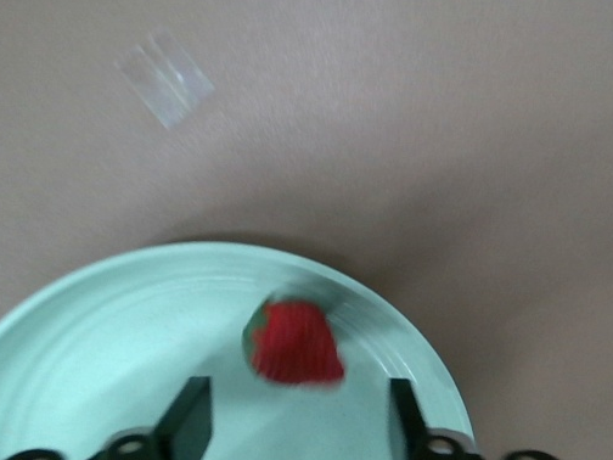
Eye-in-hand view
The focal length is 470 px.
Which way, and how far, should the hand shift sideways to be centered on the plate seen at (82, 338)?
Left by 0.081 m
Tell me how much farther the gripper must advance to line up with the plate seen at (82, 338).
0.010 m
